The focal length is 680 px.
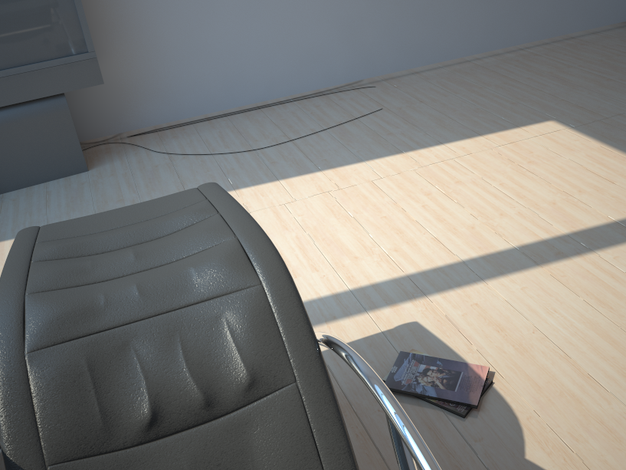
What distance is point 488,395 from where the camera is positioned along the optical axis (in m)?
2.17

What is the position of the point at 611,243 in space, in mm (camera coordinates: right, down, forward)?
(1270, 36, 2853)

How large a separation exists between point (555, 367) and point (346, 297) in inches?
33.8

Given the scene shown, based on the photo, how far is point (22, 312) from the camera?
5.33ft

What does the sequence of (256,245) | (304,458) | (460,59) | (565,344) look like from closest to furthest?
(304,458) → (256,245) → (565,344) → (460,59)

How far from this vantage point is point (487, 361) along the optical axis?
231 cm

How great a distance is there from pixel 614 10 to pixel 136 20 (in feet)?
12.8

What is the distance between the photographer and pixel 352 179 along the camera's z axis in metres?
3.72

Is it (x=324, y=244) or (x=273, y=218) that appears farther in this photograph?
(x=273, y=218)

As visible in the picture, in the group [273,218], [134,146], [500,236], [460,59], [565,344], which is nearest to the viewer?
[565,344]

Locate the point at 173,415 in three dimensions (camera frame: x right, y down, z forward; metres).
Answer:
(-0.31, 0.40, 1.52)

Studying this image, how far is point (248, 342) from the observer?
159 cm

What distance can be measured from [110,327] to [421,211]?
1.99 metres

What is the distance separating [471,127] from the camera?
4.17 metres

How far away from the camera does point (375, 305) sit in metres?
2.67

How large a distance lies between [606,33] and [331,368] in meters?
4.58

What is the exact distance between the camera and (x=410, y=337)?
247 cm

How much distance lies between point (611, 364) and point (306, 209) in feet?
5.59

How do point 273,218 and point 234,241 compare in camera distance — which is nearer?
point 234,241

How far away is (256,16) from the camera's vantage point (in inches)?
185

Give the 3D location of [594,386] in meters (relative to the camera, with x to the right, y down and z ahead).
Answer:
(0.90, 0.48, 2.15)

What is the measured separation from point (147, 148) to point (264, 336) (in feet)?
10.5

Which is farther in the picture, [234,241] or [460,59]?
[460,59]
